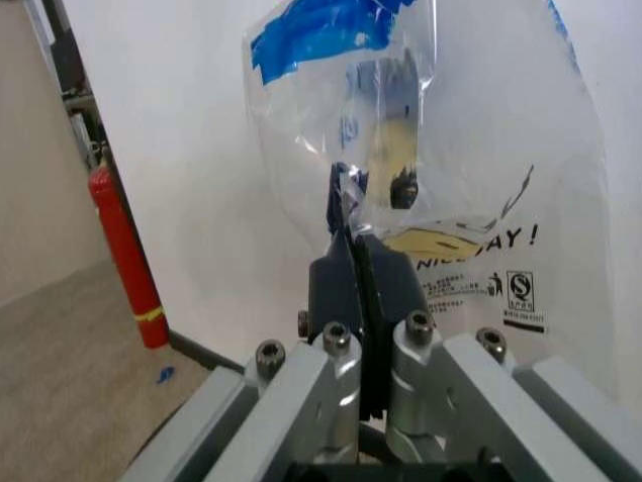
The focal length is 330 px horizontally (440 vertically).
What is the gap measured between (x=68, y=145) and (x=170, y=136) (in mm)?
1445

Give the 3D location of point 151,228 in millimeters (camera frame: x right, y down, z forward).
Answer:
(-434, -23, 829)

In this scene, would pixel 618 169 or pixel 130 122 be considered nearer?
pixel 618 169

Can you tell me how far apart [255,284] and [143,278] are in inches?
20.05

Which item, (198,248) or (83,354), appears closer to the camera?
(198,248)

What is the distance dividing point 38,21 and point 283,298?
1813mm

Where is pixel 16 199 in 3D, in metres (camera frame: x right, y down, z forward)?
(-1.491, -0.152, 1.572)

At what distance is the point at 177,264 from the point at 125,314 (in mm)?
599

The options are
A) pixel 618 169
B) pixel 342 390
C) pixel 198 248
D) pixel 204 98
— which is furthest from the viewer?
pixel 198 248

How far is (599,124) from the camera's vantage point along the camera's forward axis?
10.86 inches

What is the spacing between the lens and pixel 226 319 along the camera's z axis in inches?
29.30

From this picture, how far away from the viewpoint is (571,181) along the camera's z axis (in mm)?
294

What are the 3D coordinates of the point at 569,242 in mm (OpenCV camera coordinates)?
(240, 1, 314)

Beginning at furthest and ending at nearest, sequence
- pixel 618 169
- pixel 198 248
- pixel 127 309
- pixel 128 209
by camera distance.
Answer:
pixel 127 309 → pixel 128 209 → pixel 198 248 → pixel 618 169

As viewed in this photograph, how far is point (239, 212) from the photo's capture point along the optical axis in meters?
0.595

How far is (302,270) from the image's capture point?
1.797 ft

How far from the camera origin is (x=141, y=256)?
3.088 feet

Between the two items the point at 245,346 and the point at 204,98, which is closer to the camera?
the point at 204,98

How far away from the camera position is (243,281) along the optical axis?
0.657 m

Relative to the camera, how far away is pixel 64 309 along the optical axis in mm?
1379

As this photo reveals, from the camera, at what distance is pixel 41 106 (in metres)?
1.583

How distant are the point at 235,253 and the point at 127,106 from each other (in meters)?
0.356

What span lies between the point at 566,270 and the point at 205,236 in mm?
609
